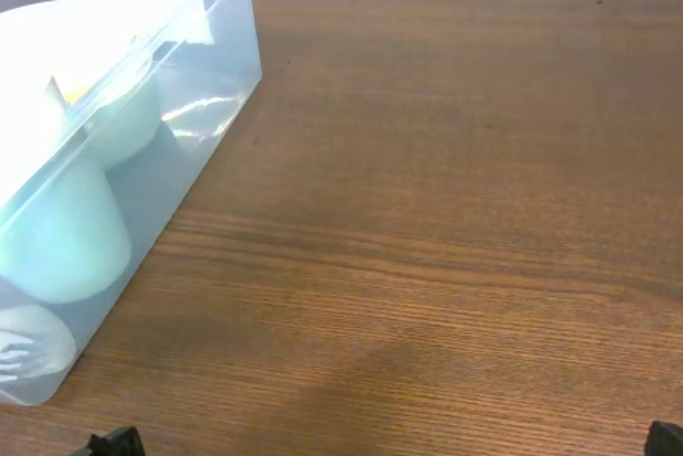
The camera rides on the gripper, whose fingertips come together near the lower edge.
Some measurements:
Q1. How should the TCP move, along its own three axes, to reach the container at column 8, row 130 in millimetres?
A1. 156 mm to the left, 41 mm up, 135 mm forward

